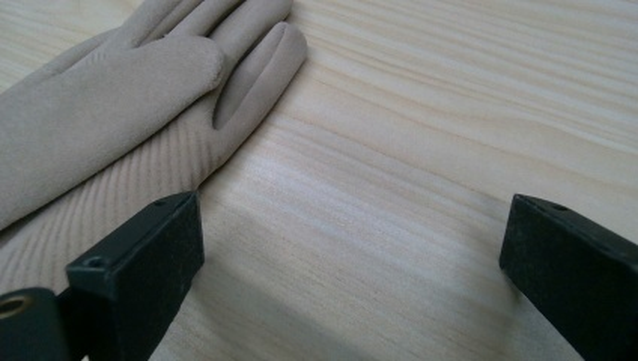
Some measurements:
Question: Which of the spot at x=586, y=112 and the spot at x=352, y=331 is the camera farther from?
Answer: the spot at x=586, y=112

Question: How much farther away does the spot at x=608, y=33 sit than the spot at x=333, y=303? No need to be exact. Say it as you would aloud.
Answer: forty-seven millimetres

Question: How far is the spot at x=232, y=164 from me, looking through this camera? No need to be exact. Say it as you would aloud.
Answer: one hundred eighteen millimetres

